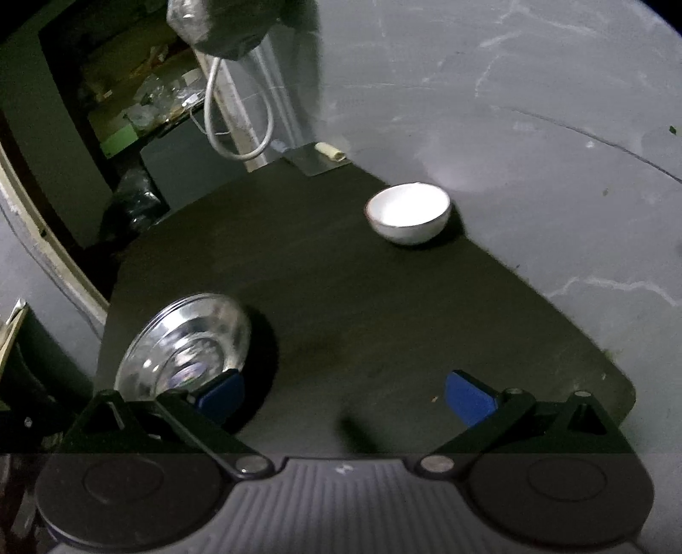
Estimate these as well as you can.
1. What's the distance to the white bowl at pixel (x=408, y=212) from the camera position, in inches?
Roughly 12.6 in from the viewpoint.
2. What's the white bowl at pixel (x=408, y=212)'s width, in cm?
About 8.4 cm, judging by the image.
